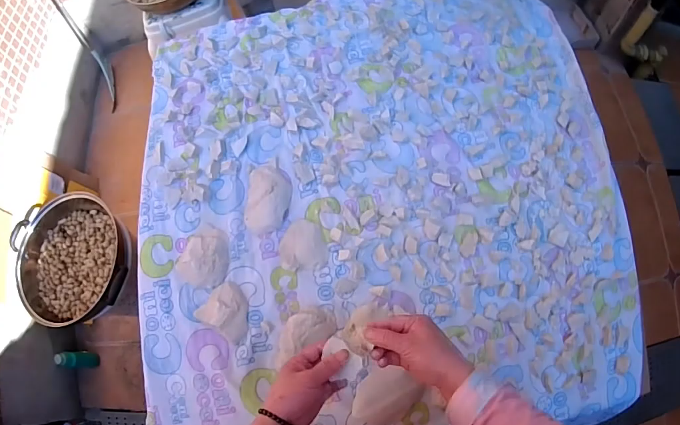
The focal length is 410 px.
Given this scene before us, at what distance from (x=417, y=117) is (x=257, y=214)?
325mm

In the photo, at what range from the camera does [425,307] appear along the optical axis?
60.7 centimetres

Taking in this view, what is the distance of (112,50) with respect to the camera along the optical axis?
1.742m

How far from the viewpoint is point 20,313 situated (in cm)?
96.5

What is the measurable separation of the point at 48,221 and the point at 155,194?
49.8 centimetres

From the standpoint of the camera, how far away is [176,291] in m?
0.632

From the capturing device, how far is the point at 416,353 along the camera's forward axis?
447 mm

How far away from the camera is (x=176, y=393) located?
577mm

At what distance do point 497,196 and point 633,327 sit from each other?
347 mm

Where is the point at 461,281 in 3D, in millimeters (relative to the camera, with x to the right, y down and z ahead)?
(190, 103, 614)

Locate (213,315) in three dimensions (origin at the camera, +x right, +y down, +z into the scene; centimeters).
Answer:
(-19.6, 15.7, 60.1)

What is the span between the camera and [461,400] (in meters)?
0.403

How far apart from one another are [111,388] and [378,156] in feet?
4.305

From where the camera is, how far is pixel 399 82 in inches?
28.88

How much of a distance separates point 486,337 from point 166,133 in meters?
0.677

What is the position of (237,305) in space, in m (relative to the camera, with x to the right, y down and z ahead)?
(-0.157, 0.142, 0.611)

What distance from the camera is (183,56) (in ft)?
2.601

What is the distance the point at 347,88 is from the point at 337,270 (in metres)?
0.336
